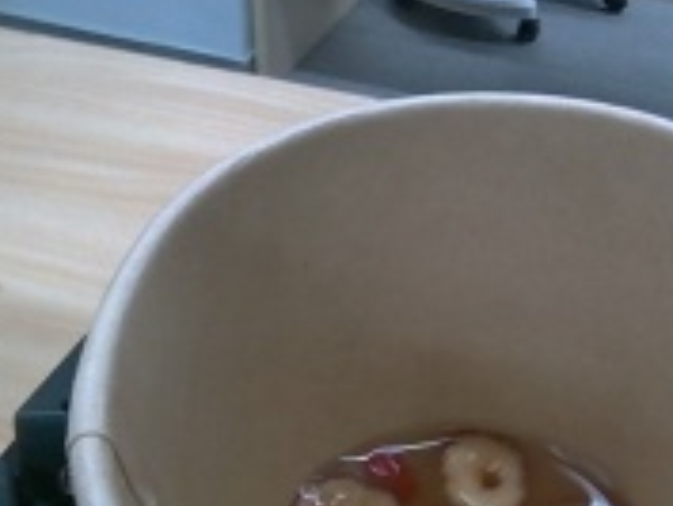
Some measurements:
Give the 3D distance separating the spot at (553, 17) and the spot at (298, 150). [centimeters]
210.6 centimetres

Tell me: the cup at (671, 336) or the spot at (138, 218), which is nearer the camera?
the cup at (671, 336)

Estimate the camera's range to the spot at (112, 336). [centimeters]
7.6 centimetres

Compared with the spot at (298, 150), is the spot at (553, 17) closer to the camera?
no

